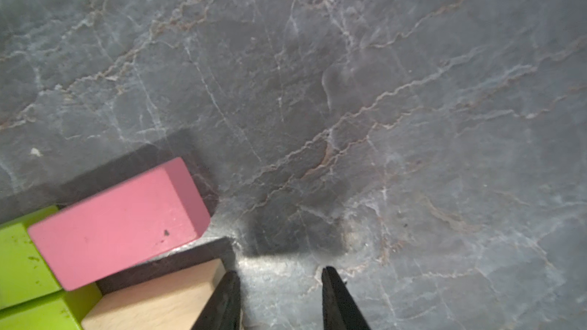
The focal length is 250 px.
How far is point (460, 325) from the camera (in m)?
0.11
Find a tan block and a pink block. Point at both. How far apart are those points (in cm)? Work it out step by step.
Tan block: at (139, 322), depth ≈ 10.2 cm
Pink block: at (149, 214), depth ≈ 9.0 cm
Difference across the image ≈ 4.6 cm
Depth difference = 10.2 - 9.0 = 1.2 cm
Total distance = √(difference across the image² + depth difference²) = √(4.6² + 1.2²) = 4.8 cm
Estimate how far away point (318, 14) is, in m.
0.09
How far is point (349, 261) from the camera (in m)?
0.11
